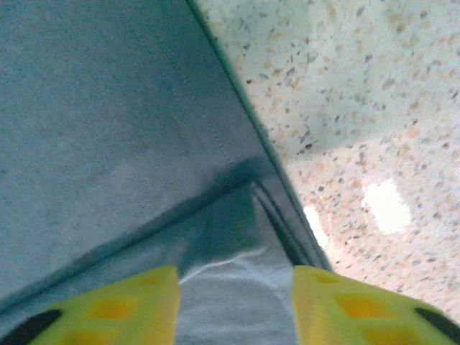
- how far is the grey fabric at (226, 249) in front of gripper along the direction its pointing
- roughly 31 mm
